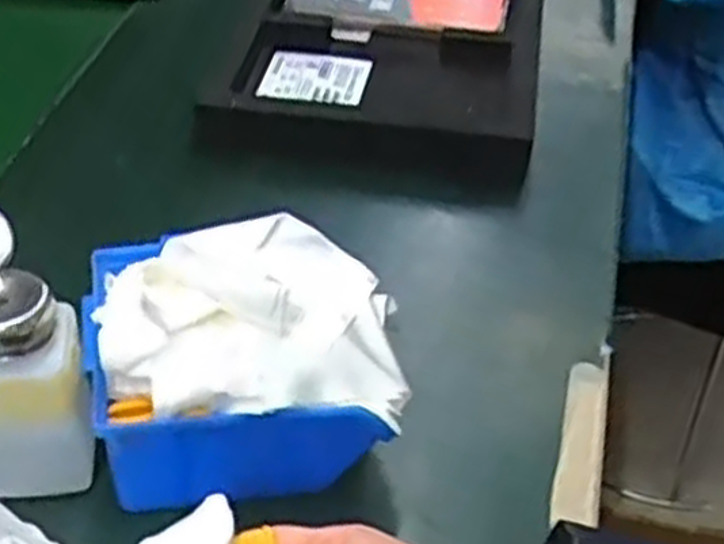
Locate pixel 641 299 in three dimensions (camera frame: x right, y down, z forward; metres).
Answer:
(0.291, 0.029, 1.117)

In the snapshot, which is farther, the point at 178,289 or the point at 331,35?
the point at 331,35

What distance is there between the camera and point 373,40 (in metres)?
0.760

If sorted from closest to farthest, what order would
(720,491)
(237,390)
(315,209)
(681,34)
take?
(237,390)
(315,209)
(681,34)
(720,491)

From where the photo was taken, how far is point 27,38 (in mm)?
870

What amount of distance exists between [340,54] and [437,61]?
68 mm

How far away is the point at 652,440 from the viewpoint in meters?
1.358

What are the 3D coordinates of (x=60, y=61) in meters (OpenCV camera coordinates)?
(-0.251, -0.174, 0.873)

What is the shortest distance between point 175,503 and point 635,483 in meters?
0.992

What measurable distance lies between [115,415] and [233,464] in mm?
58

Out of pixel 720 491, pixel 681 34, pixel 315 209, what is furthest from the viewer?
pixel 720 491

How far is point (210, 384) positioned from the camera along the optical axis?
43.0 centimetres

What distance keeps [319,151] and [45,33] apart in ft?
1.064

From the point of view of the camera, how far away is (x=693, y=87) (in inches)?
36.97

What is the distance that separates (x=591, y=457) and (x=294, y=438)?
158 mm

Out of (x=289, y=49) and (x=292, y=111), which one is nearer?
(x=292, y=111)

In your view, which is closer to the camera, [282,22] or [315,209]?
[315,209]

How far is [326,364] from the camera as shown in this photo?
455 millimetres

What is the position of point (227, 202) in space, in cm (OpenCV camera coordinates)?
(-8.7, -4.4, 67.4)

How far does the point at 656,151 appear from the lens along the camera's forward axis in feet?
3.179

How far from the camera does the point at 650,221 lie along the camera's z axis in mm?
987

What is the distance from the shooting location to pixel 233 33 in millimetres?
833

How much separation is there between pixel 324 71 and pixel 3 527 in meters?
0.401
